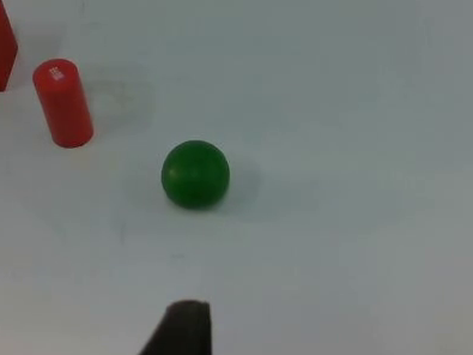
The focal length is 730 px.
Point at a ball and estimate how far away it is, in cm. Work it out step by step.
Pixel: (193, 174)
Opposite edges: (195, 140), (195, 209)
Size in pixels = 209 - 140 = 69 px
Real size: about 4.4 cm
Distance = focal length * real size / size in pixels = 730 * 4.4 / 69 = 46.6 cm
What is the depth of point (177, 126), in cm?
52.3
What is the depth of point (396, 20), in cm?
59.6
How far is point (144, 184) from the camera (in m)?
0.49
